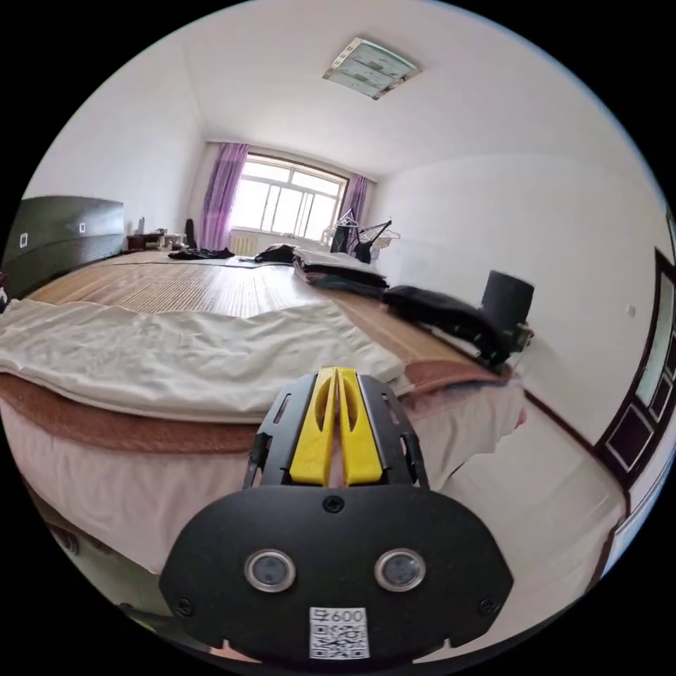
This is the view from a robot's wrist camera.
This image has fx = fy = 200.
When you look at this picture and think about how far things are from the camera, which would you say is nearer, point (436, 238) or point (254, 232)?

point (436, 238)

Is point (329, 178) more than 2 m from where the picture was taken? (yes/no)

Yes

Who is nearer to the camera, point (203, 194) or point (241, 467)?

point (241, 467)

